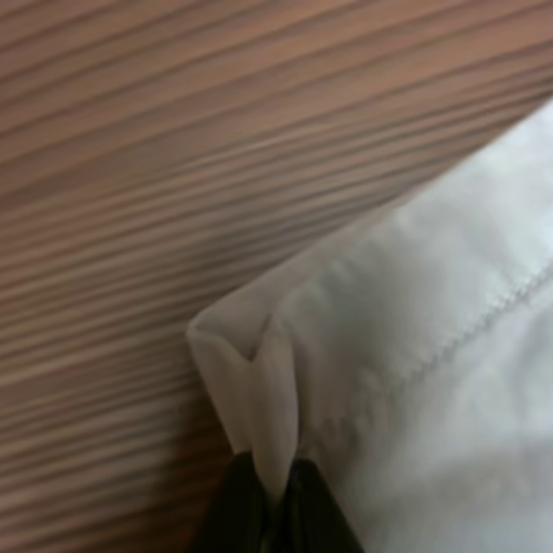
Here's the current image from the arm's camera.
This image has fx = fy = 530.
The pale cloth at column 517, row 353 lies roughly 5.2 centimeters from the fingertips.
